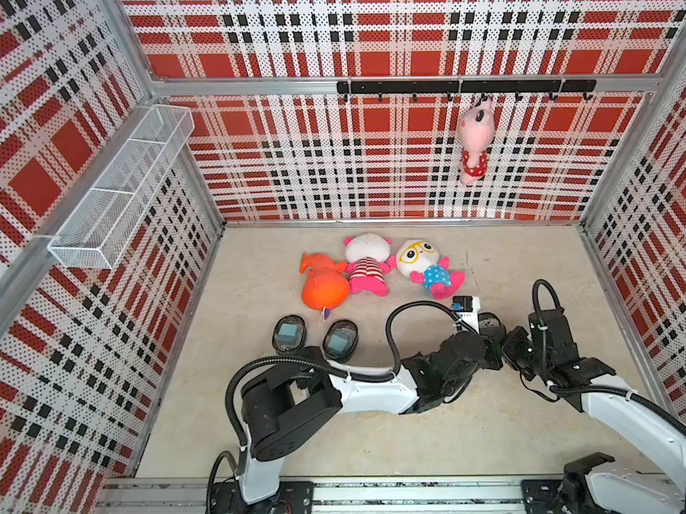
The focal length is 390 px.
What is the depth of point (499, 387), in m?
0.900
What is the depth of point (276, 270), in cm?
111.7
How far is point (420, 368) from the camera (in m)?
0.671
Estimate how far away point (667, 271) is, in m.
0.933
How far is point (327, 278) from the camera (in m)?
1.003
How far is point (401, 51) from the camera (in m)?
0.872
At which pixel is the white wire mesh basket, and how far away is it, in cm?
(142, 160), 83.8 cm
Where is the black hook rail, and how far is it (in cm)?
(379, 87), 90.1 cm
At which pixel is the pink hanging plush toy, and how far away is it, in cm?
(475, 128), 91.9 cm
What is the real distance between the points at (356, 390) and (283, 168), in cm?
79.2
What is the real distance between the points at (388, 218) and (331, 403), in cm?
87.5
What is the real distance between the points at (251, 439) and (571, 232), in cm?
110.4
